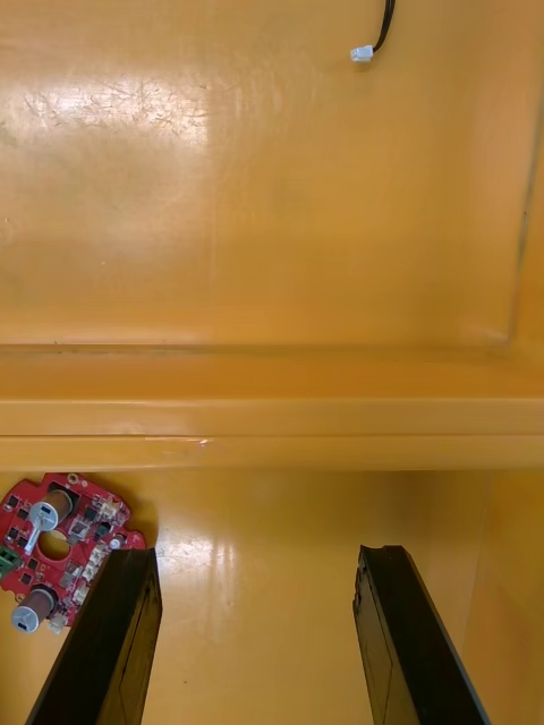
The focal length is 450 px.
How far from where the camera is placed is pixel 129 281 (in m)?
0.218

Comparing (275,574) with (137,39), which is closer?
(137,39)

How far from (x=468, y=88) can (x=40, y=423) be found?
23.1 cm

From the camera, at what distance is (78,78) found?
0.195 m

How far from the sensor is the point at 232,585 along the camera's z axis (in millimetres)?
261

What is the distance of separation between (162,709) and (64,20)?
15.19 inches

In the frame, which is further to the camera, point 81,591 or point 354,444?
point 81,591

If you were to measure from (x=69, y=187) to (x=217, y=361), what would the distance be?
0.106 metres

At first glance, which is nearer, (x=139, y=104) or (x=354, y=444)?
(x=354, y=444)

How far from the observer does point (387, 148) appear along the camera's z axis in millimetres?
205

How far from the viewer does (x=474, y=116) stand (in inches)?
7.97

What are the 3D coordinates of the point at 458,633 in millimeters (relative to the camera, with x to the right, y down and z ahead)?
(124, 177, 276)

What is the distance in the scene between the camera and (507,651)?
0.235 metres

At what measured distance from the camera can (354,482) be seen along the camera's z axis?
9.72 inches

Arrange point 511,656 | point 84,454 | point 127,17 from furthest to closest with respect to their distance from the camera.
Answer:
point 511,656, point 127,17, point 84,454

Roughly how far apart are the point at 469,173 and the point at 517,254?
1.84 inches

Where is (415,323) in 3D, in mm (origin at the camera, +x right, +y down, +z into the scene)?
(78, -14, 226)

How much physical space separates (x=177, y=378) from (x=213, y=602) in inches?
6.28

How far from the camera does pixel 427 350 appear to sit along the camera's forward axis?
229 millimetres

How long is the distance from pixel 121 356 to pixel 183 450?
7.0 cm

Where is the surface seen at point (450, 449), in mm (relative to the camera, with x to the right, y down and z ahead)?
(73, 38, 172)

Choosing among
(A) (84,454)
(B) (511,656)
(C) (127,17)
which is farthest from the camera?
(B) (511,656)

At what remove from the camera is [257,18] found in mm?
191
